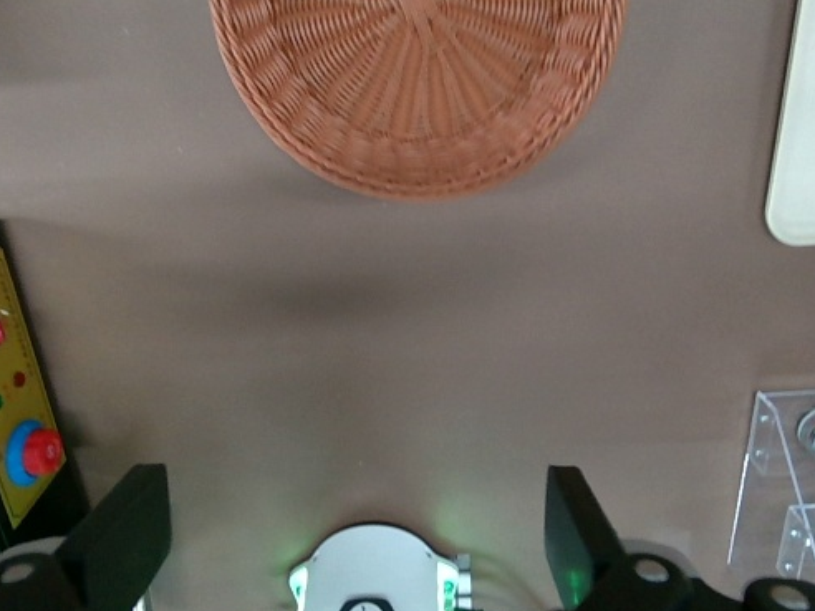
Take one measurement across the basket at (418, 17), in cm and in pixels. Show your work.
Physical size ~ 28.5 cm
Edge pixels: (217, 32), (618, 32)
Size in the image = 618 - 217 = 401 px
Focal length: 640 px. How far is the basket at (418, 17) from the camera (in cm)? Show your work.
Depth = focal length * physical size / size in the image = 640 * 28.5 / 401 = 45.5 cm
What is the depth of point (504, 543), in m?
0.712
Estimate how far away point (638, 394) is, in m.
0.638
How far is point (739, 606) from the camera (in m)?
0.101
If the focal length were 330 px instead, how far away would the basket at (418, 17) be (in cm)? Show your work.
Depth = focal length * physical size / size in the image = 330 * 28.5 / 401 = 23.5 cm
